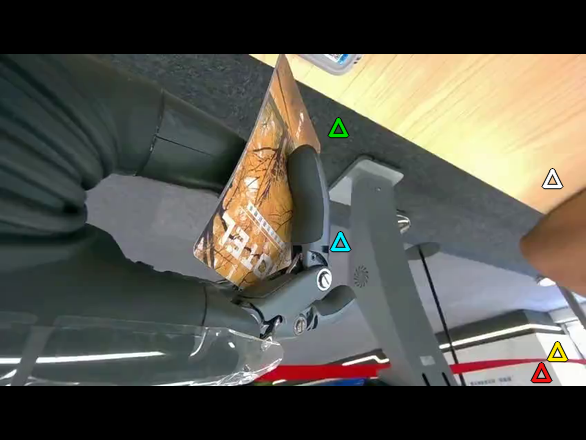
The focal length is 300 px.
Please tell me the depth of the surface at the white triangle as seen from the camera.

Approximately 0.4m.

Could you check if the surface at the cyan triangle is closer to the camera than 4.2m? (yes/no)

Yes.

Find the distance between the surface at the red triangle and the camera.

Approximately 3.8m.

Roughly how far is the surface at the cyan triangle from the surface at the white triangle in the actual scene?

Approximately 1.7m.

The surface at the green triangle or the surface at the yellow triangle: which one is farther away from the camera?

The surface at the yellow triangle.

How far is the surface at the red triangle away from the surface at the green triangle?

Approximately 4.6m.

